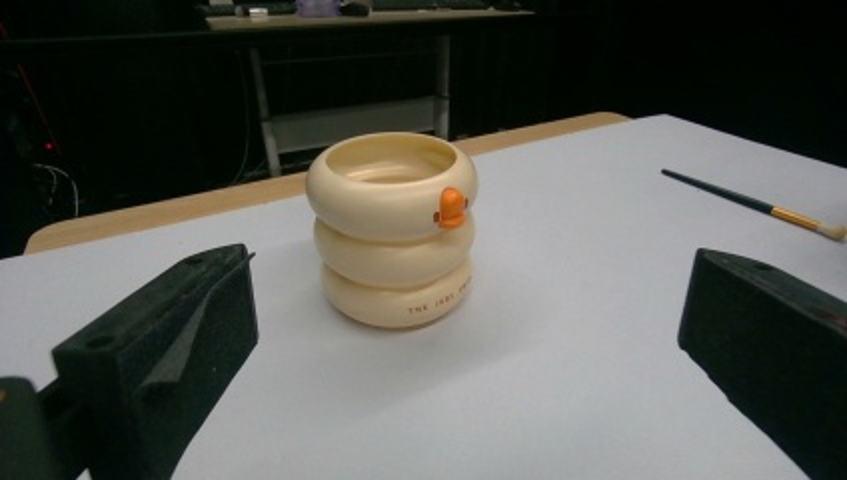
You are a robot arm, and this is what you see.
A gripper closing on the cup @ (394,229) needs an opening of about 0.095 m.
The straight-line distance between the cup @ (394,229) and the brush @ (756,207) is 0.373 m.
Given the brush @ (756,207) and the cup @ (394,229), the farther one from the lens is the brush.
